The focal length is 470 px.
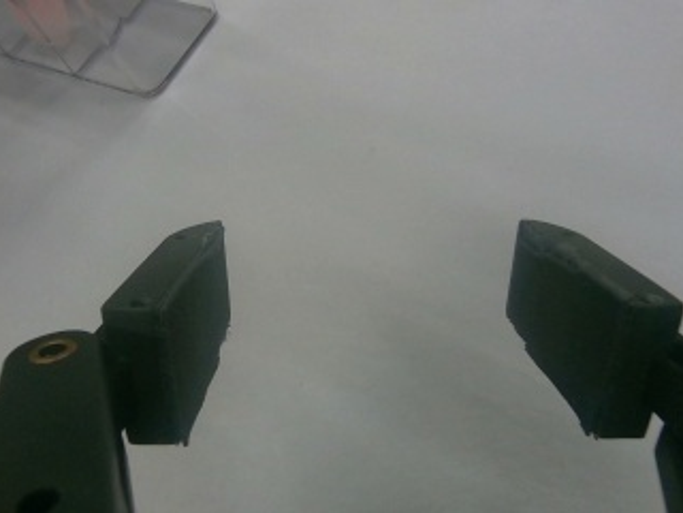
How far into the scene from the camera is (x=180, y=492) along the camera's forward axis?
0.417ft

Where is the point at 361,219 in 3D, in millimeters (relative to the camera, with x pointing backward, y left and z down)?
(-161, -7, -13)

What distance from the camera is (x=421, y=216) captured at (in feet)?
0.523

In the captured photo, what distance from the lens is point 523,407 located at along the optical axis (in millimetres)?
130

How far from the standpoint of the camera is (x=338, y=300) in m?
0.148

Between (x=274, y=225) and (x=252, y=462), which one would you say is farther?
(x=274, y=225)

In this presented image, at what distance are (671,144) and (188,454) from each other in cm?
18.9

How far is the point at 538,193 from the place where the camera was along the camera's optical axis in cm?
15.9

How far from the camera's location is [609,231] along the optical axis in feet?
0.495

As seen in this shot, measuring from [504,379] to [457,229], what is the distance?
0.050m

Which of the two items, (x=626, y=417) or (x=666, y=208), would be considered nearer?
(x=626, y=417)

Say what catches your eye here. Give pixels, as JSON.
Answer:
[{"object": "clear box", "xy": [86, 35]}]

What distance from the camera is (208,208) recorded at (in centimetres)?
16.8

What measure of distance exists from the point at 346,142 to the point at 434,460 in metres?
0.113

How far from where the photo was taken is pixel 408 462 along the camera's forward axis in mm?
126

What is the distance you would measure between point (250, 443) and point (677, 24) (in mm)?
226

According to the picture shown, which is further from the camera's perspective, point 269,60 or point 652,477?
point 269,60

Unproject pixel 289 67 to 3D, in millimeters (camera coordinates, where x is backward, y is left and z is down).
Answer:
(-196, 22, -80)
